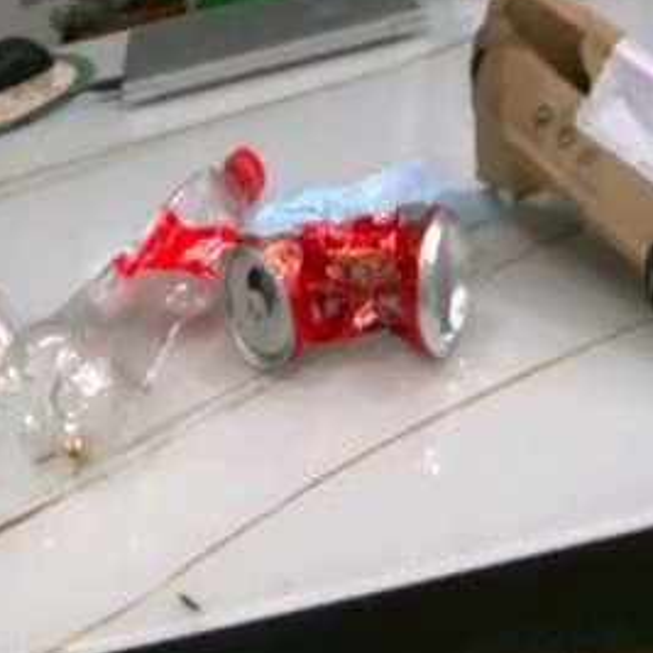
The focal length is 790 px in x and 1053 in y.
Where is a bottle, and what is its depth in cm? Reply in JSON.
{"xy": [81, 363], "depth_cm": 38.6}
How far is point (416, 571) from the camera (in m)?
0.31
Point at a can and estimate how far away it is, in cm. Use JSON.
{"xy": [326, 282], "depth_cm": 42.3}
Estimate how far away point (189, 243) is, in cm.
48.4
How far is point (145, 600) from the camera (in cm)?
32.8
